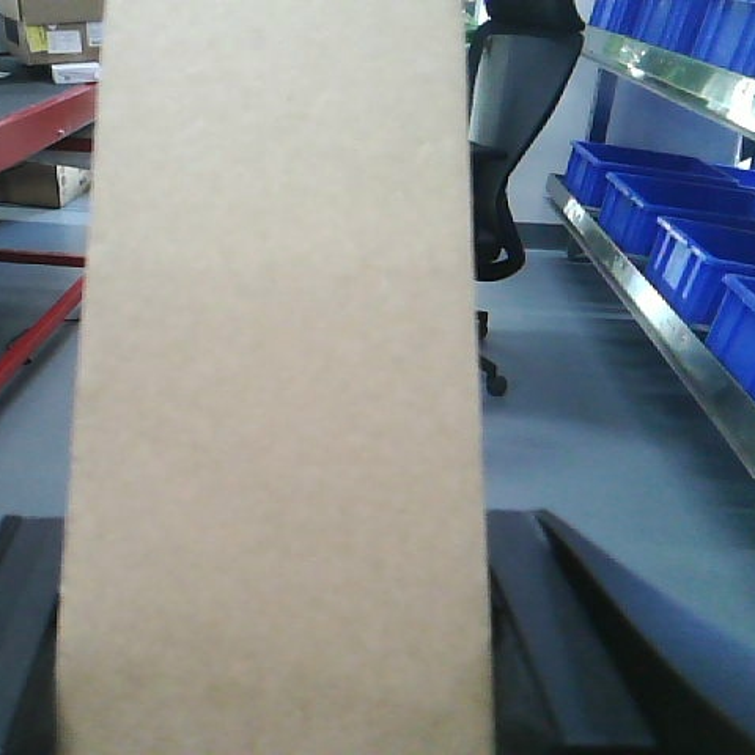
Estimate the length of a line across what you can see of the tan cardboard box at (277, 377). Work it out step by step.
Actual span ≈ 4.3 cm
Endpoints: (77, 377), (477, 377)
Apparent span = 477 − 77 = 400 px
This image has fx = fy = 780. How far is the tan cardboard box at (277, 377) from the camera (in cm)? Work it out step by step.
Distance from the camera = focal length × actual span ÷ apparent span = 780 × 4.3 ÷ 400 = 8.4 cm
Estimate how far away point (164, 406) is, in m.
0.083
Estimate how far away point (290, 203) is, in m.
0.087
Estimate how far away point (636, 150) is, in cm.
270.6
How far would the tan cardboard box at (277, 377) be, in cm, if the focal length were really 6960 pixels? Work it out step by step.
Distance from the camera = focal length × actual span ÷ apparent span = 6960 × 4.3 ÷ 400 = 74.8 cm
